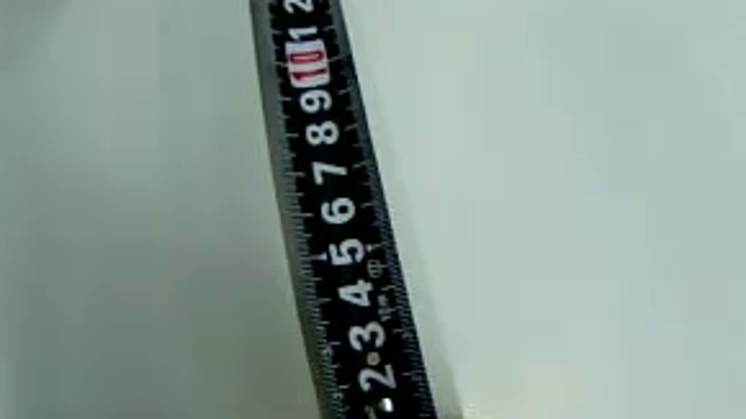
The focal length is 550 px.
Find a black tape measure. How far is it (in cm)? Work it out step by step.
Position in the image: (338, 227)
Edge pixels: (276, 157), (369, 136)
Apparent size = √((369 - 276)² + (157 - 136)²) = 95 px
Real size ≈ 2.2 cm
Depth = focal length · real size / apparent size = 550 · 2.2 / 95 = 12.7 cm
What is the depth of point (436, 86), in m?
0.152
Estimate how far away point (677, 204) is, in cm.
14.3
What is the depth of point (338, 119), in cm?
12.8
